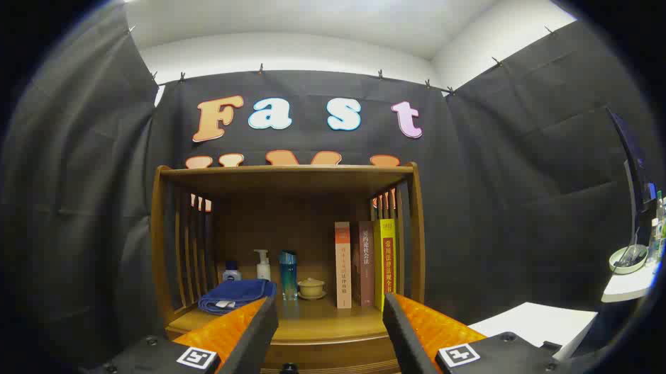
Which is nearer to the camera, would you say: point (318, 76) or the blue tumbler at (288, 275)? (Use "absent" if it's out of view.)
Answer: The blue tumbler at (288, 275).
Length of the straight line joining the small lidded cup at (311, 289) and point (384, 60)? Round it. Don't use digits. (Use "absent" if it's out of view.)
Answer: Two hundred seventy-five centimetres.
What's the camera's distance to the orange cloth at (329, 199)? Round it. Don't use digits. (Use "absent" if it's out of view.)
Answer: absent
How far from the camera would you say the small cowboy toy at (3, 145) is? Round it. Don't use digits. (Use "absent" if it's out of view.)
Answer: absent
